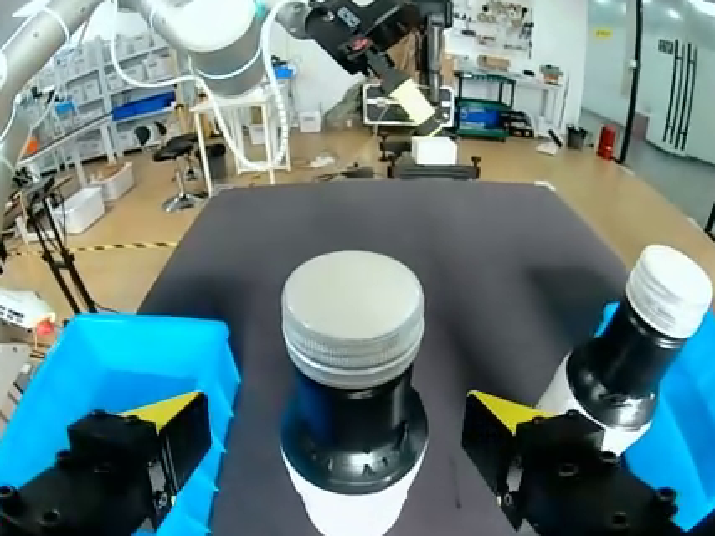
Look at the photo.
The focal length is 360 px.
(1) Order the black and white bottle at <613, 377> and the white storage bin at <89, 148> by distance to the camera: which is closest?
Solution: The black and white bottle.
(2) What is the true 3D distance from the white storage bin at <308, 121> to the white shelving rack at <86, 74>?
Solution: Roughly 313.2 cm.
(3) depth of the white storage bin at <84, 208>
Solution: Roughly 213.4 cm.
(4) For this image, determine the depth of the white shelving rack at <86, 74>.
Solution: Roughly 304.5 cm.
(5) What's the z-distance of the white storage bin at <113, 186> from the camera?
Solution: Roughly 251.2 cm.
